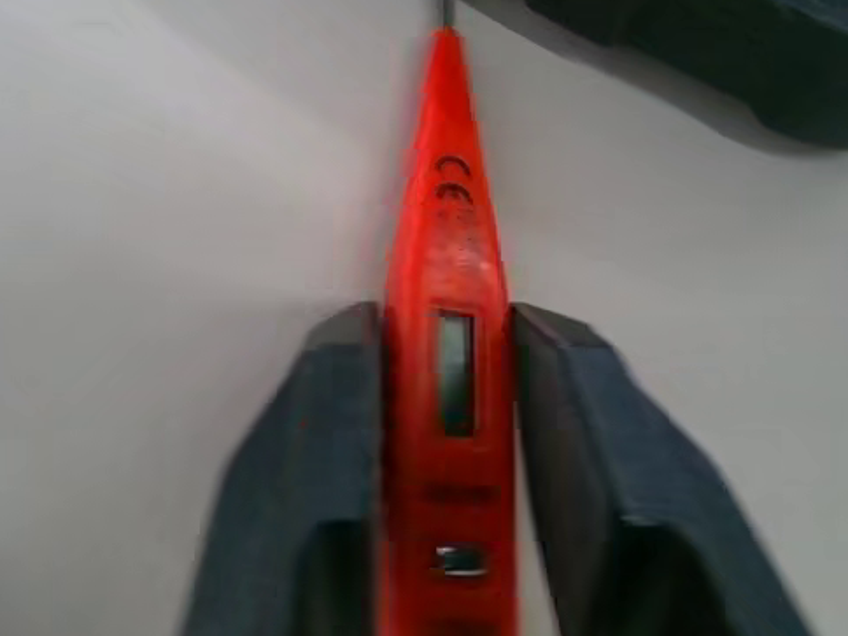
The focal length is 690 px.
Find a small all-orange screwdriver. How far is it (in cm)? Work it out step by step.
Pixel: (445, 377)
Edges: (384, 325), (507, 325)
Span in pixels = 507 - 384 = 123 px
Actual span: about 1.7 cm
Depth = focal length * actual span / span in pixels = 690 * 1.7 / 123 = 9.5 cm
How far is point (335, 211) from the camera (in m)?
0.103
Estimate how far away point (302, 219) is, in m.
0.102
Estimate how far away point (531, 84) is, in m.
0.111
